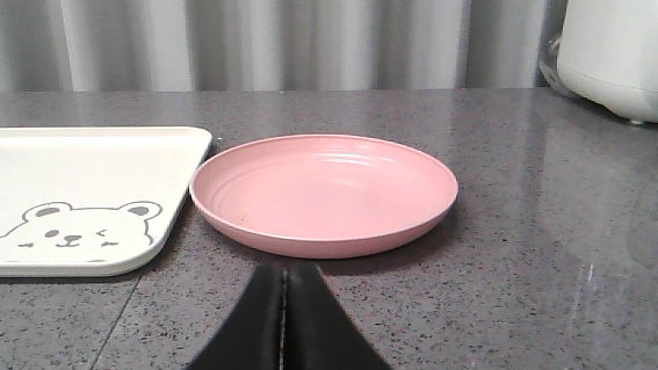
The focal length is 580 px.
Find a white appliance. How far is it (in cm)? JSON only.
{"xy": [616, 13], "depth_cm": 58.2}
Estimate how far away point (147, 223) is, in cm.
41.3
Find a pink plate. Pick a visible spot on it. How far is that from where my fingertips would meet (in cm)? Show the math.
Where the fingertips would meet: at (286, 308), depth ≈ 12.0 cm
Pink plate: at (325, 190), depth ≈ 45.5 cm
Forward = object depth − fingertip depth = 45.5 − 12.0 = 33.5 cm
Right of the fingertips ≈ 3.1 cm
Down from the fingertips ≈ -0.9 cm
Total distance = √(forward² + right² + down²) = √(33.5² + 3.1² + (-0.9)²) = 33.7 cm
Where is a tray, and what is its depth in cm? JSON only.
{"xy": [44, 193], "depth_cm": 46.8}
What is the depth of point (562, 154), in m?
0.538
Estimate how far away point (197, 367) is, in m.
0.079
